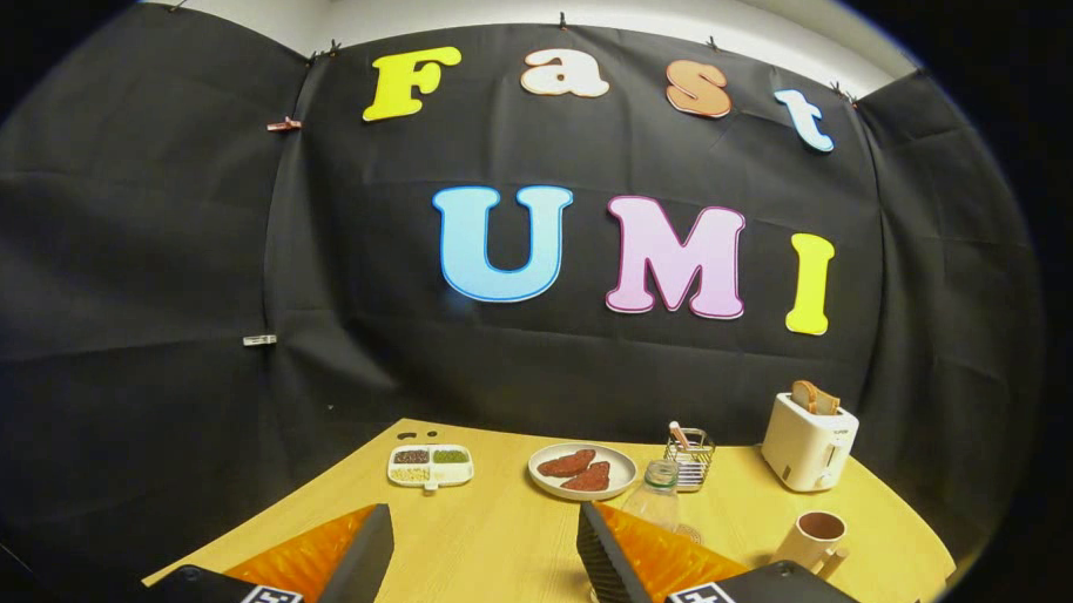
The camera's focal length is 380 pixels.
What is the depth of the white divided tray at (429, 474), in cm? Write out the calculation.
Actual span ≈ 16.5 cm
Edges: (387, 469), (473, 466)
Span in pixels = sqrt((473 - 387)^2 + (469 - 466)^2) = 86 px
Depth = focal length * actual span / span in pixels = 380 * 16.5 / 86 = 72.9 cm
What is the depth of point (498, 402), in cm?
96.7
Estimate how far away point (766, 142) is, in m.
0.781
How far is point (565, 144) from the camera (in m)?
0.871
